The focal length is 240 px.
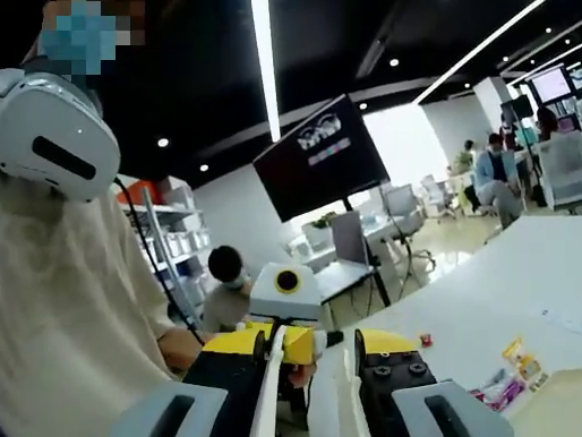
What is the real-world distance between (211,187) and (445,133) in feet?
17.71

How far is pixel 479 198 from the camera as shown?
1.95 m

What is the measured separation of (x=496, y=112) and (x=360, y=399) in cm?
680.5

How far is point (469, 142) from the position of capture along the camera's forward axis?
399.0 centimetres

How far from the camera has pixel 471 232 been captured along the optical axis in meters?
2.68

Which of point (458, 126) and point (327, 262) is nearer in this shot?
point (327, 262)

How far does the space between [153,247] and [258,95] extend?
8.598 ft

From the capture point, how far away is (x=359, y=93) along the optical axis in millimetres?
3771

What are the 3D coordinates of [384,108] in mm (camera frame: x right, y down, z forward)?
(2050, -2487, 4664)

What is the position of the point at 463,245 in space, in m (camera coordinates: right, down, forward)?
(2.183, 0.342, 2.461)

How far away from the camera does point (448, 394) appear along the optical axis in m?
0.04

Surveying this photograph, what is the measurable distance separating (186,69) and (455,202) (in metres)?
4.86

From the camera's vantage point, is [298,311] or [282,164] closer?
[298,311]

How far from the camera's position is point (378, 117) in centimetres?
470.4

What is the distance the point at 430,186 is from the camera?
3942 millimetres

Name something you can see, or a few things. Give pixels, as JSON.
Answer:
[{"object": "white table", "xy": [576, 277]}]

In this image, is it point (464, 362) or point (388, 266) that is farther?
point (388, 266)

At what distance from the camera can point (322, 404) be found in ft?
1.43
